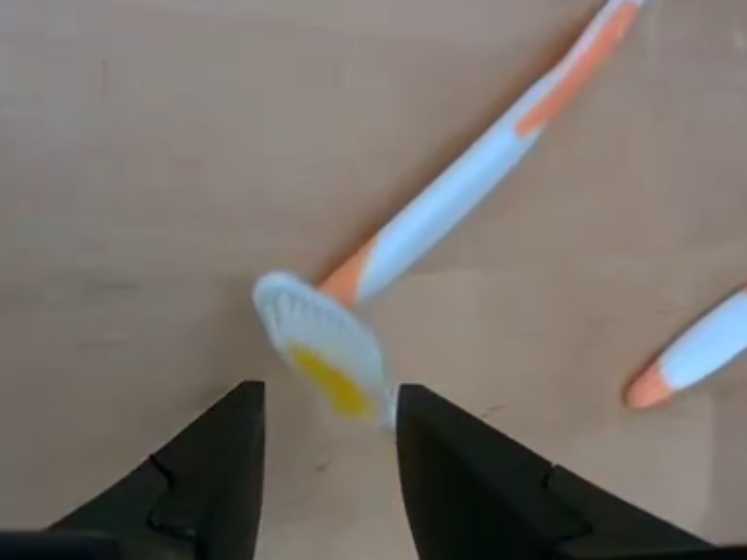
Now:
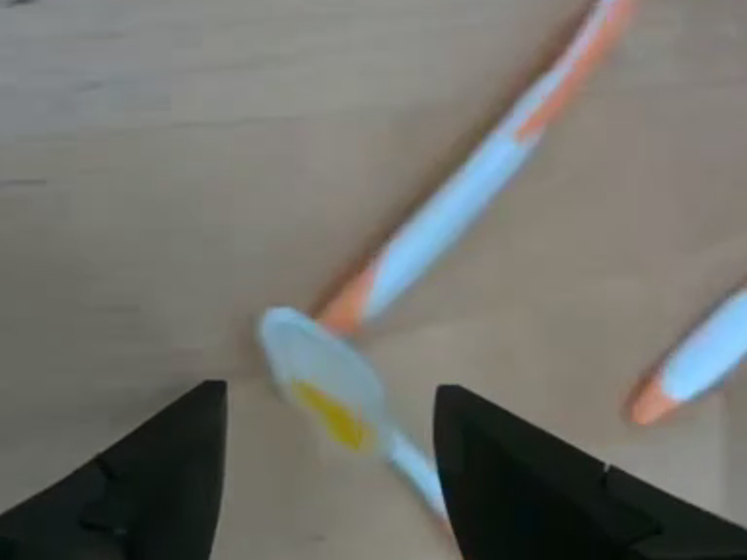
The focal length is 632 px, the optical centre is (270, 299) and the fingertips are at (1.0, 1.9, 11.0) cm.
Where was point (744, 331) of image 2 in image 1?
[741, 330]
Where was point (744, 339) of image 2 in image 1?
[741, 337]
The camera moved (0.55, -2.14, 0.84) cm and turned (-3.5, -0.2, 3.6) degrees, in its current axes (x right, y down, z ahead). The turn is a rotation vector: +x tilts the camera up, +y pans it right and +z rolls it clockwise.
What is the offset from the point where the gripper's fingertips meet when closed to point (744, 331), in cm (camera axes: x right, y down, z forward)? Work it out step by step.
In image 1: (741, 330)
Lens distortion: small
With the camera's turn undone = (741, 330) rotated by (3.5, 0.2, -3.6) degrees = (744, 262)
Parallax in y = 262 - 331 = -69 px
Pixels from centre = 262 - 299 = -37 px
Depth = (focal length * move down - pixels from centre * move ahead) / parallax = (632 * (-2.14) - (-37) * 0.84) / (-69) = (-1352.48 - (-31.08)) / (-69) = -1321.4 / (-69) = 19.2 cm
Right of the camera ≈ 14.6 cm
Down from the camera ≈ 1.0 cm
From the fingertips = (right, down, depth) - fingertips = (14.6, 1.0, 19.2) - (1.0, 1.9, 11.0) = (13.6, -0.9, 8.2) cm
Between the fingers? no
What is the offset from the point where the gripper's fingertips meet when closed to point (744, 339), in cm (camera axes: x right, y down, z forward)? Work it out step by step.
In image 1: (741, 337)
Lens distortion: small
With the camera's turn undone = (741, 337) rotated by (3.5, 0.2, -3.6) degrees = (745, 269)
Parallax in y = 269 - 339 = -70 px
Pixels from centre = 269 - 299 = -30 px
Depth = (focal length * move down - pixels from centre * move ahead) / parallax = (632 * (-2.14) - (-30) * 0.84) / (-70) = (-1352.48 - (-25.2)) / (-70) = -1327.28 / (-70) = 19.0 cm
Right of the camera ≈ 14.5 cm
Down from the camera ≈ 1.2 cm
From the fingertips = (right, down, depth) - fingertips = (14.5, 1.2, 19.0) - (1.0, 1.9, 11.0) = (13.5, -0.7, 8.0) cm
Between the fingers? no
